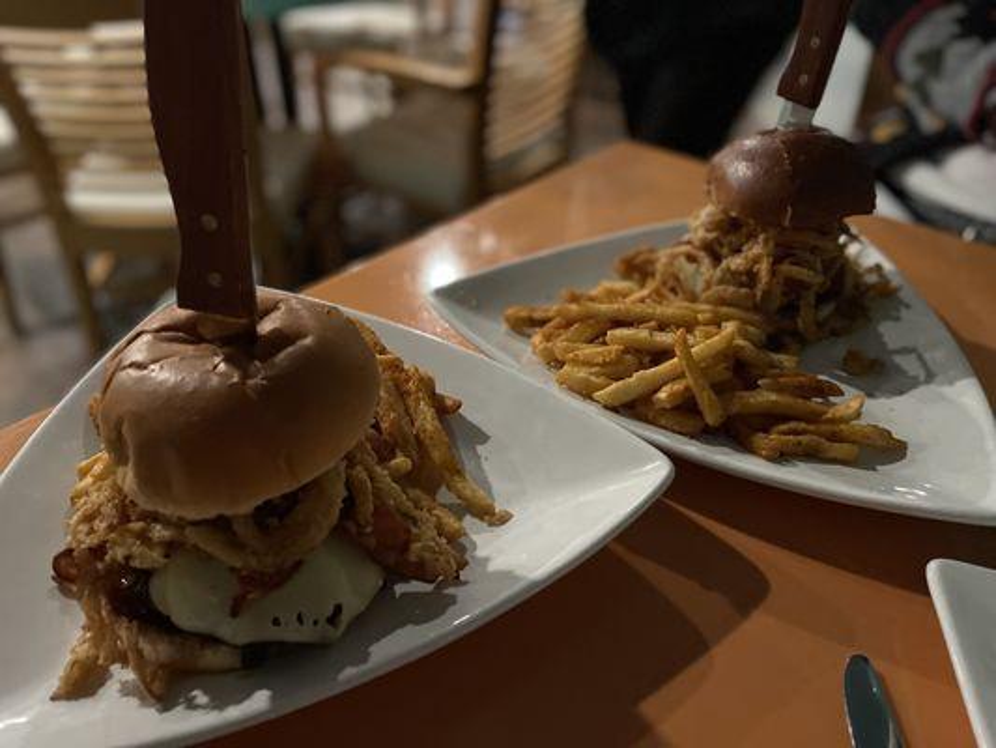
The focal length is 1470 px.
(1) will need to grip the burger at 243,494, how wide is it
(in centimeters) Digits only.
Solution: 13.4
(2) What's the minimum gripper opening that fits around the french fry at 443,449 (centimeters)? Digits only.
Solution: 1.0
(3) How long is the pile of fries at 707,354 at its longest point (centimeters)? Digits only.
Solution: 19.8
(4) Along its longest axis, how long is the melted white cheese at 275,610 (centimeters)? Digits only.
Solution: 8.5
